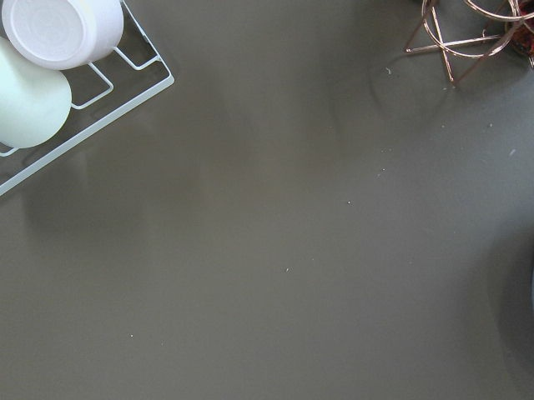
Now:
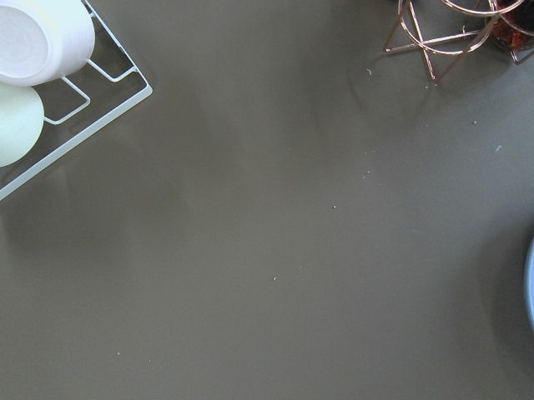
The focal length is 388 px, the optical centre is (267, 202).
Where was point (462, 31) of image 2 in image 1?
[482, 35]
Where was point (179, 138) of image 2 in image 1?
[199, 128]
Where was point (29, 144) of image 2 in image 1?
[56, 127]
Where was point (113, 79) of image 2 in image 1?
[137, 67]
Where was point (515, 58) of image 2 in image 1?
[532, 64]
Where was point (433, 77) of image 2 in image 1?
[451, 79]
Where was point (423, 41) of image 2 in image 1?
[443, 43]
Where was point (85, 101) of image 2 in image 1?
[108, 87]
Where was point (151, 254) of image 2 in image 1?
[167, 241]
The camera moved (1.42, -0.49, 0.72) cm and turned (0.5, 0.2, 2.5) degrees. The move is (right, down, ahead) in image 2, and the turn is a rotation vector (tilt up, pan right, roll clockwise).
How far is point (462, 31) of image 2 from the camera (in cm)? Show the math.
Same point in image 1: (482, 35)
Lens distortion: small
Without the rotation = (482, 35) rotated by (-0.5, -0.2, -2.5) degrees = (472, 30)
Disparity in x = 472 - 462 = 10 px
Pixels from centre = 472 - 267 = 205 px
Depth = (focal length * move right - pixels from centre * move ahead) / disparity = (388 * 1.42 - 205 * 0.72) / 10 = (550.96 - 147.6) / 10 = 403.36 / 10 = 40.3 cm
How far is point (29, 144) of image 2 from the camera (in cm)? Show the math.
Same point in image 1: (56, 127)
Lens distortion: small
Without the rotation = (56, 127) rotated by (-0.5, -0.2, -2.5) degrees = (52, 140)
Disparity in x = 52 - 29 = 23 px
Pixels from centre = 52 - 267 = -215 px
Depth = (focal length * move right - pixels from centre * move ahead) / disparity = (388 * 1.42 - (-215) * 0.72) / 23 = (550.96 - (-154.8)) / 23 = 705.76 / 23 = 30.7 cm
